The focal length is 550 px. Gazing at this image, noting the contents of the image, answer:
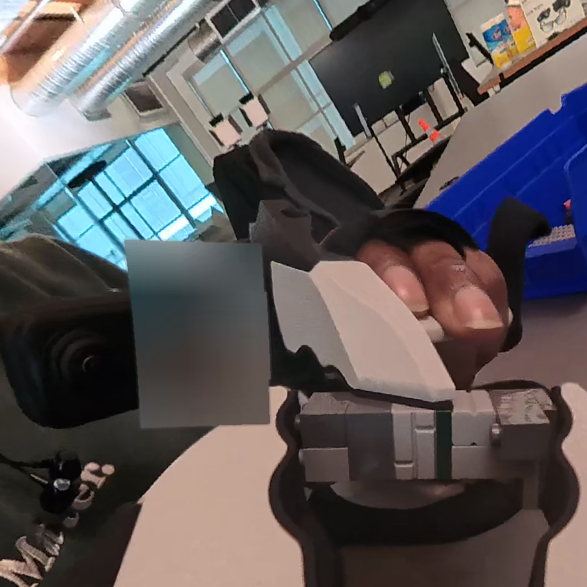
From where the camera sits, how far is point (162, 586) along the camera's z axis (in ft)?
0.245

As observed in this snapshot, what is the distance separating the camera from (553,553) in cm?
6.8

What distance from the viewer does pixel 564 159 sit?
2.085ft

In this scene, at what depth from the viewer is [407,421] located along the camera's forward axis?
112 millimetres

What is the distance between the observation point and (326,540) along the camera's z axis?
0.320 m
